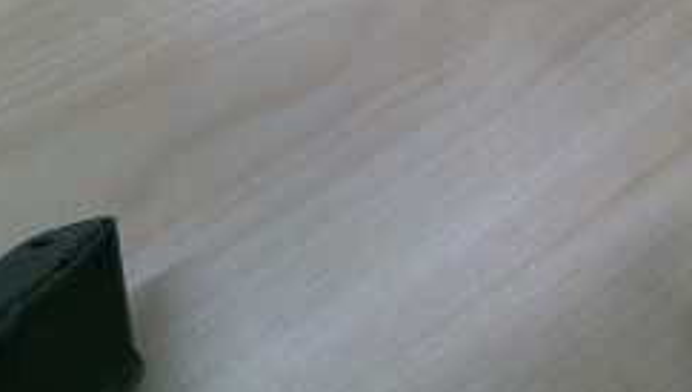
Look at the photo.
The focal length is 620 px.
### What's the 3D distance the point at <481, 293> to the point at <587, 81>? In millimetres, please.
50 millimetres

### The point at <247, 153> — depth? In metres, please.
0.118 metres

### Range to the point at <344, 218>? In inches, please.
4.4 inches

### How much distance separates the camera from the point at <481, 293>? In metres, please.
0.104 metres

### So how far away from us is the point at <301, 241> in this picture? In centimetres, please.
10.9 centimetres

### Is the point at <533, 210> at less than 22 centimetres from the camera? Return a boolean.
True

